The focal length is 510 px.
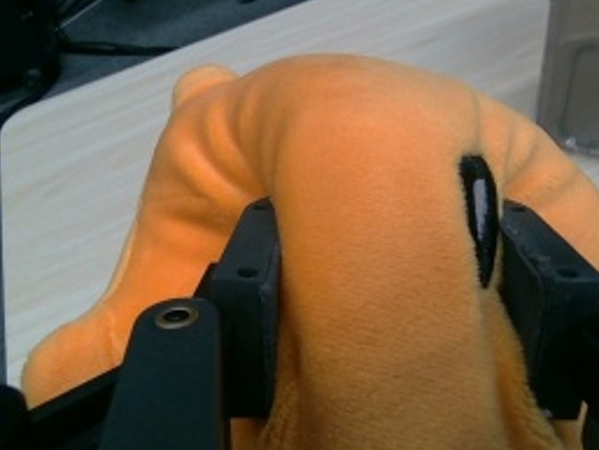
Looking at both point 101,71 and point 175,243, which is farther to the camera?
point 101,71

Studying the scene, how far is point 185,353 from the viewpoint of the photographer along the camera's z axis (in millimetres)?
63

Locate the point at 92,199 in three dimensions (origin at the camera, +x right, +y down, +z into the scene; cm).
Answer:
(-14.1, -1.8, 35.8)

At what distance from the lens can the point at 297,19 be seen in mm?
440

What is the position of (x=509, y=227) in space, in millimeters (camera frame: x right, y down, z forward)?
(37, 0, 86)

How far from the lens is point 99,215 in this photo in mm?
348

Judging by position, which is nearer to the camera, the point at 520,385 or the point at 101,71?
the point at 520,385

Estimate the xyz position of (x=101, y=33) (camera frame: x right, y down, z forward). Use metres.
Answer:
(-0.654, -0.636, 1.717)

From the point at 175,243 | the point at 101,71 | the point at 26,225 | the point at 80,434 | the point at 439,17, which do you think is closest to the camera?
the point at 80,434

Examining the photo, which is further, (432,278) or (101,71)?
(101,71)

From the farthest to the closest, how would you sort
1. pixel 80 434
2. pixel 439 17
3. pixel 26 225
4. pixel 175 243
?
pixel 439 17, pixel 26 225, pixel 175 243, pixel 80 434

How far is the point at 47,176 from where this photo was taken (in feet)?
1.25

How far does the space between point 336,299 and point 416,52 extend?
0.35 m

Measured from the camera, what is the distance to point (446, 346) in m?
0.07

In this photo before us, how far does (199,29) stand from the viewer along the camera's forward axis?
63.90 inches

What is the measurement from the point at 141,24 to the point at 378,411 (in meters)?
1.85

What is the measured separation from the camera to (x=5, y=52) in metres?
1.47

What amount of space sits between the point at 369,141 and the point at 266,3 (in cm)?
171.1

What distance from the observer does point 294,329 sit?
7.9 centimetres

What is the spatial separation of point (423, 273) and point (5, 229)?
0.35m

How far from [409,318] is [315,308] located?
14 millimetres

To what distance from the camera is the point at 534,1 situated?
0.40 metres
